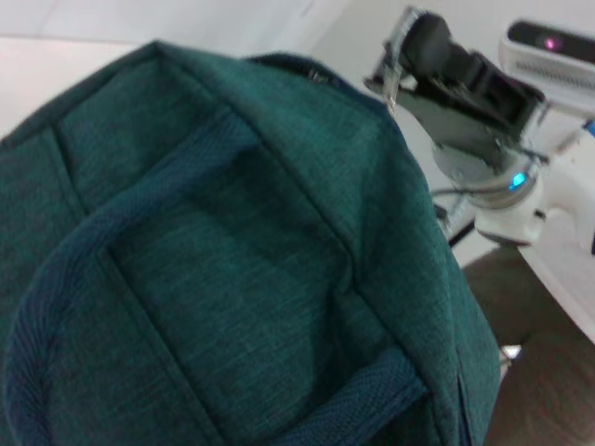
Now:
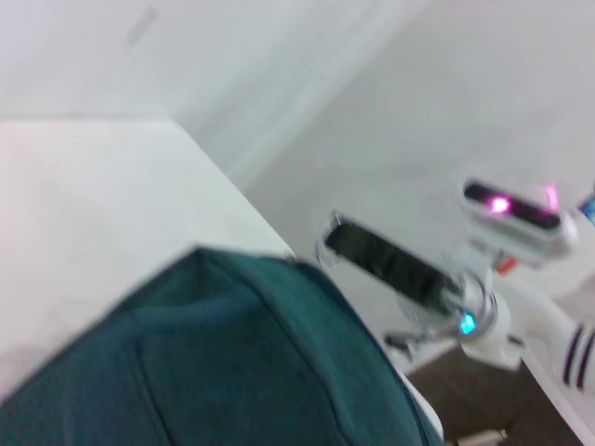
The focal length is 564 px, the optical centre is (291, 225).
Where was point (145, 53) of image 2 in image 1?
out of view
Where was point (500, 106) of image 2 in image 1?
[499, 17]
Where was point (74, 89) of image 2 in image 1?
out of view
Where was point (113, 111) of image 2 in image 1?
[77, 22]
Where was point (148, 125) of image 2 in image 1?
[119, 43]
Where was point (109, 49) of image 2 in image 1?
out of view
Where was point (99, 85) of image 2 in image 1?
out of view
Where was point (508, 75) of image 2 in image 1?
out of view
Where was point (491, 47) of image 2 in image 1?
out of view
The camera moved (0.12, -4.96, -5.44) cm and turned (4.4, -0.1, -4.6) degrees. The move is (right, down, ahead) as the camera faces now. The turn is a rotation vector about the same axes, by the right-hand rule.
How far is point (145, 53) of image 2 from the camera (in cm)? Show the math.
In image 1: out of view, so can't triangulate
Depth by eye ~ 61.0 cm
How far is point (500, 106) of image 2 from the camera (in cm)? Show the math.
In image 1: (499, 17)
Lens distortion: small
Corrected for the turn = (499, 17) rotated by (-4.4, 0.1, 4.6) degrees = (509, 82)
Parallax in y = 82 - 106 = -24 px
Pixels from centre = 82 - 225 = -143 px
Depth = (focal length * move down - pixels from centre * move ahead) / parallax = (564 * (-4.96) - (-143) * (-5.44)) / (-24) = (-2797.44 - 777.92) / (-24) = -3575.36 / (-24) = 149.0 cm
